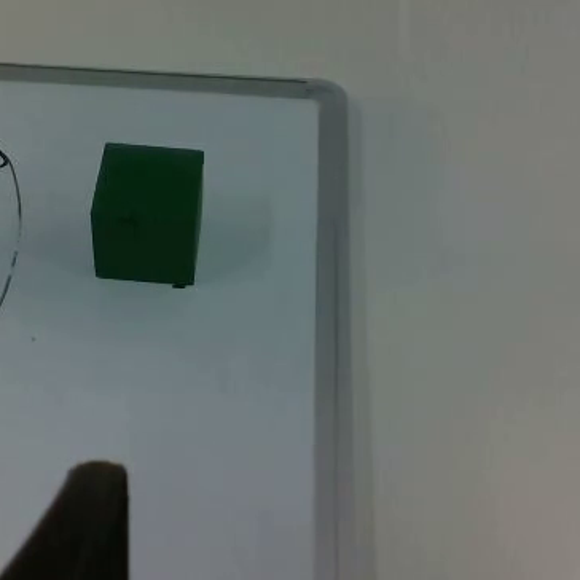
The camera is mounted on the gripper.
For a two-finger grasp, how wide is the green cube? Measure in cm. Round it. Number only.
5
